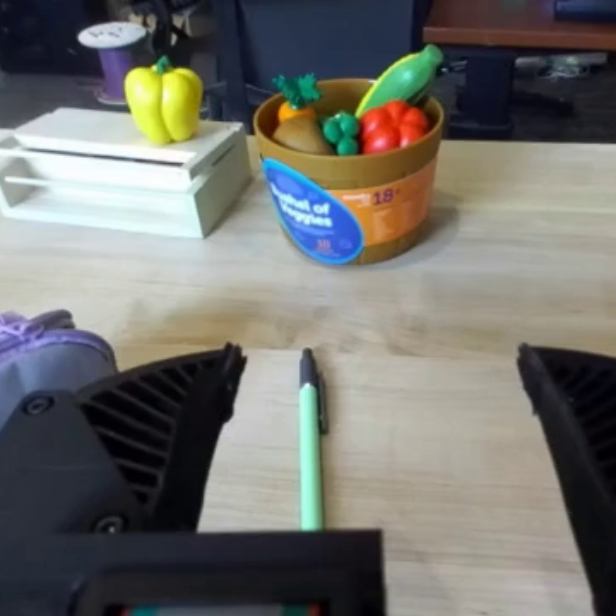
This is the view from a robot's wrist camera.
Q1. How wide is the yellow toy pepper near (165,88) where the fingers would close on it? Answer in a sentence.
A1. The real-world width of the yellow toy pepper near (165,88) is close to 5.7 cm.

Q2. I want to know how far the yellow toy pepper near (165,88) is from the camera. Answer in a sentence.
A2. Seen from the camera, the yellow toy pepper near (165,88) lies at a depth of 48.4 cm.

